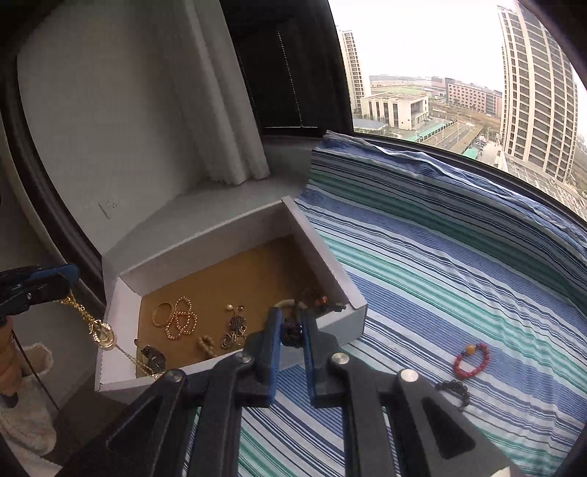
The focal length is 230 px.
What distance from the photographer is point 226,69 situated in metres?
0.525

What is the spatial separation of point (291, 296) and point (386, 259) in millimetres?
205

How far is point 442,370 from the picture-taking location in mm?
254

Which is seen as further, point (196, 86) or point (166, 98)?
point (166, 98)

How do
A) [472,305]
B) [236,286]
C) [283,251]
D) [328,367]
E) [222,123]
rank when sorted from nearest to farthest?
[328,367], [472,305], [236,286], [283,251], [222,123]

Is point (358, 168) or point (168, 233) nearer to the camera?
point (358, 168)

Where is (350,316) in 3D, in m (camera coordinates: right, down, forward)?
(0.075, 0.078, 0.269)

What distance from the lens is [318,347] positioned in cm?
8.9

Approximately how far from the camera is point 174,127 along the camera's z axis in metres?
0.788

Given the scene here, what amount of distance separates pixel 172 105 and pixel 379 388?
110.2 cm

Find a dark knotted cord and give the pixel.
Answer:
[292, 332]

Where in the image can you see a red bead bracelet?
(472, 360)

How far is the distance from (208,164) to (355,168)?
2.089 ft

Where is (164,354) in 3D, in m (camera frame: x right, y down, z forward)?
(-0.256, 0.205, 0.376)

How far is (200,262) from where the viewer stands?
0.510 metres

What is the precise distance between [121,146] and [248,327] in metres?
0.890

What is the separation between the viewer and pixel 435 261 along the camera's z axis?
0.394 m

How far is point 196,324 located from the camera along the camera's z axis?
0.415 m

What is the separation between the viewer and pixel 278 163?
0.776m
